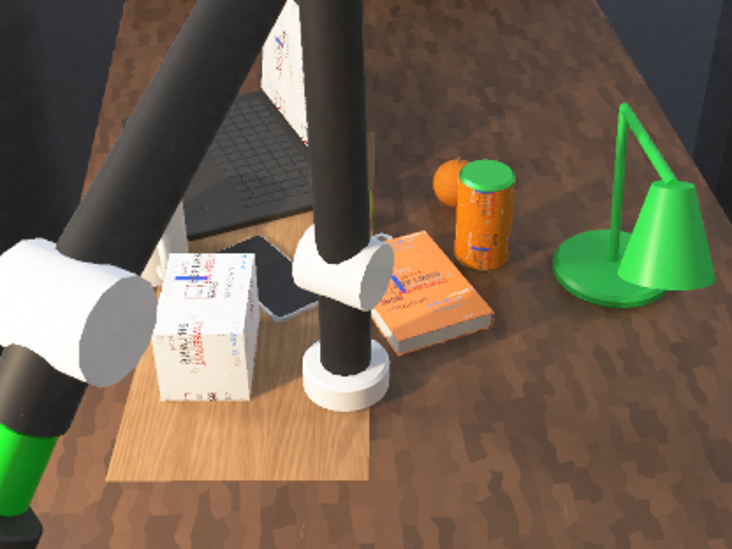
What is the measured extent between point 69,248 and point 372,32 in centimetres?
127.2

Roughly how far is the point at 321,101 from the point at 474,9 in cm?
106.8

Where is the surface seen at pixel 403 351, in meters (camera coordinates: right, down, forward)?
(0.041, 0.083, 1.209)

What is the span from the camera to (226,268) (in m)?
1.18

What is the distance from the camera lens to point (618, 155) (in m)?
1.27

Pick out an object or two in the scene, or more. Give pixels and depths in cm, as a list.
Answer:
- book (426, 298): 125.1 cm
- box (206, 328): 110.6 cm
- can (484, 215): 127.3 cm

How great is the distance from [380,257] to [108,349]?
44.5 cm

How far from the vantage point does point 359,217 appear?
101.6 centimetres

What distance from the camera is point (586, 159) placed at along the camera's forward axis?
1530 mm

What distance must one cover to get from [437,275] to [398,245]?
74 millimetres

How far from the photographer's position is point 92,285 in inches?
24.82

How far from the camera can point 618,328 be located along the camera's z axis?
1.24 meters

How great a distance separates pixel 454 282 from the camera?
4.180 feet

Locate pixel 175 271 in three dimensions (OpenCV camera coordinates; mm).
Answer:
(-201, -3, 1179)

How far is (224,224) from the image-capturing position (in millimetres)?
1386
